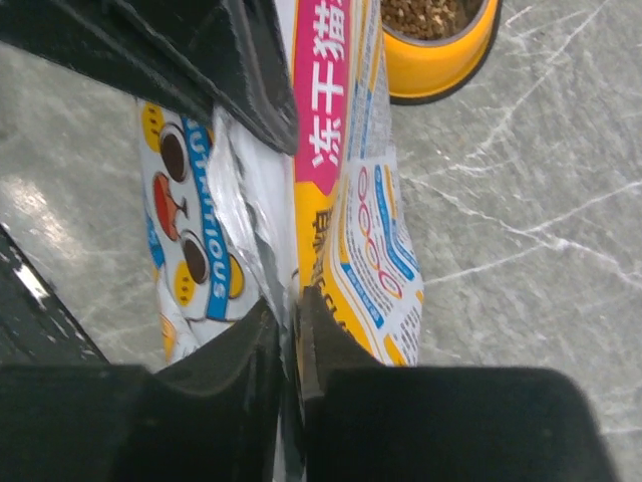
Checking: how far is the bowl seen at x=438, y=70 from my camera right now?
I'd say 40.6 centimetres.
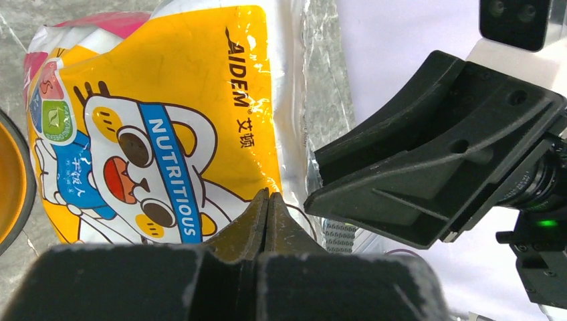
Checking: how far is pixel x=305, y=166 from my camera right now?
I'd say 15.8 centimetres.
